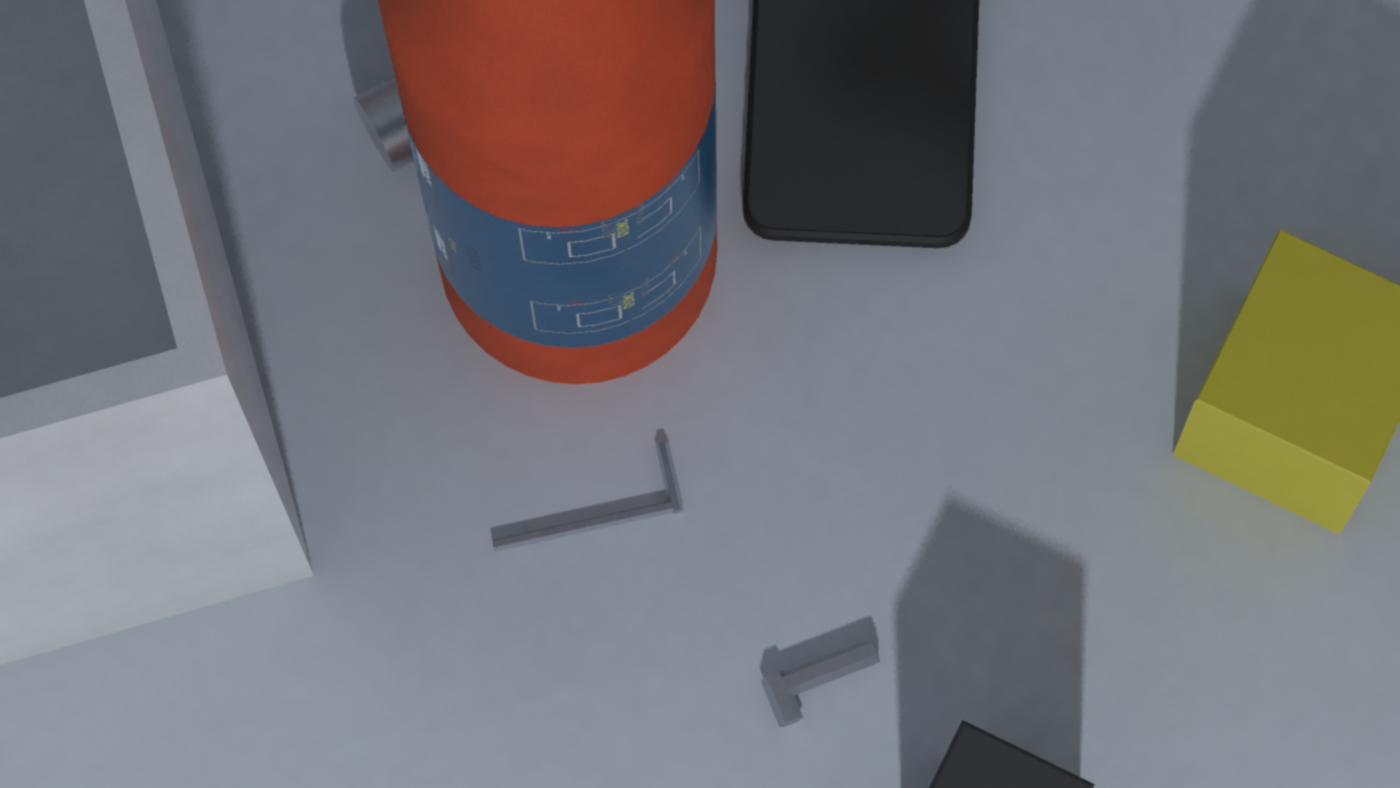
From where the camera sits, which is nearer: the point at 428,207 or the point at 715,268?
the point at 428,207

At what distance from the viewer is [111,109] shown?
1266 millimetres

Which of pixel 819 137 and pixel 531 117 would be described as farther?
pixel 819 137

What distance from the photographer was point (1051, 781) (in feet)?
3.779

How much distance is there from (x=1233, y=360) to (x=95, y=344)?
0.354m

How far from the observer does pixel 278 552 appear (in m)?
1.190

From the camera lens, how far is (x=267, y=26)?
4.189ft

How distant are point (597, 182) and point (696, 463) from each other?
0.190 m

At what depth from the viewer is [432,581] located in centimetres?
122.6

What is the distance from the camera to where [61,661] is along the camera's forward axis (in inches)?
48.02

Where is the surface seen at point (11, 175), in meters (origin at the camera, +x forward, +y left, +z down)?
(1.260, 0.218, -0.069)

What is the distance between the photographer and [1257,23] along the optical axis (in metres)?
1.275

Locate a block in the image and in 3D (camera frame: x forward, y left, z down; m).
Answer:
(1303, 385), at (1.176, -0.178, -0.003)

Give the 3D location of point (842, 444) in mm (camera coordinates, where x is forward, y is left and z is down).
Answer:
(1237, -44, 16)

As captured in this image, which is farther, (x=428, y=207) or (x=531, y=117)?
(x=428, y=207)

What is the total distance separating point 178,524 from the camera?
3.710 ft

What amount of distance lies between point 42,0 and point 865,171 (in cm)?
27.0

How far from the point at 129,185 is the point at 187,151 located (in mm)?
85
